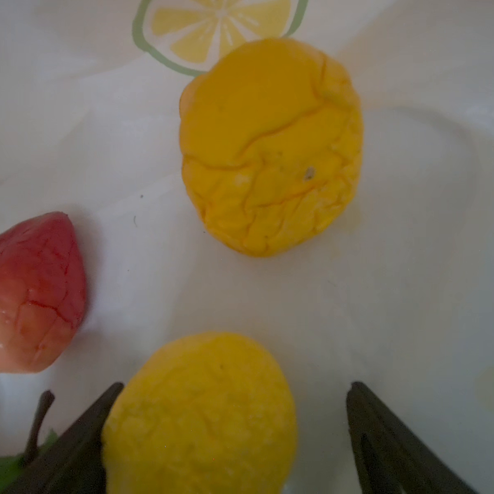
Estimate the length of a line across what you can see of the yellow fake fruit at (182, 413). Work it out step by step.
True size ~ 5.0 cm
Edge pixels: (110, 413), (294, 413)
Apparent size = 294 - 110 = 184 px
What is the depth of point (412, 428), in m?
0.10
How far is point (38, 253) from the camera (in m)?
0.11
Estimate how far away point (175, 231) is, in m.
0.14
